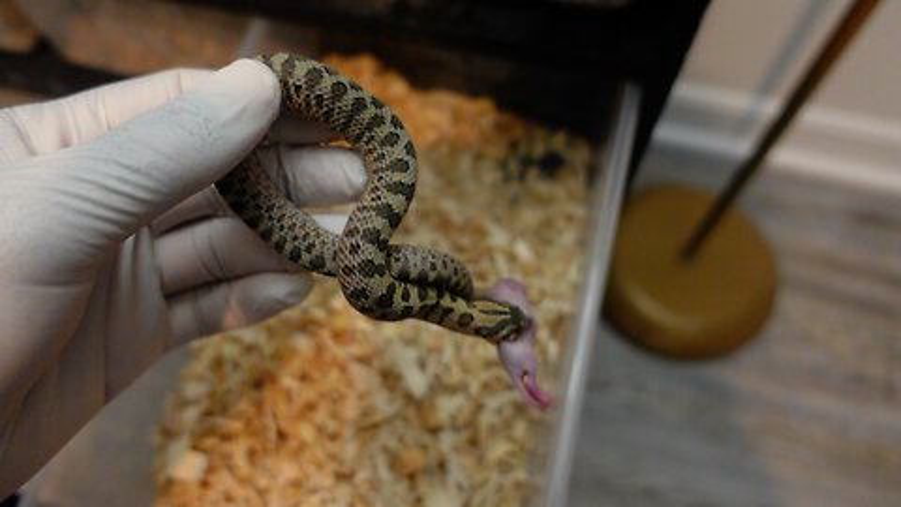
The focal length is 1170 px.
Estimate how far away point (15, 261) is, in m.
0.976
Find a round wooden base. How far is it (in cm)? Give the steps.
Location: (691, 284)
Opposite edges: (624, 218), (751, 337)
Apparent span = sqrt((751 - 624)^2 + (337 - 218)^2) = 174 px
Actual span ≈ 24.0 cm
Depth = focal length * actual span / apparent span = 1170 * 24.0 / 174 = 161.4 cm
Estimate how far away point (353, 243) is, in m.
1.068
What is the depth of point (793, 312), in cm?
167.0
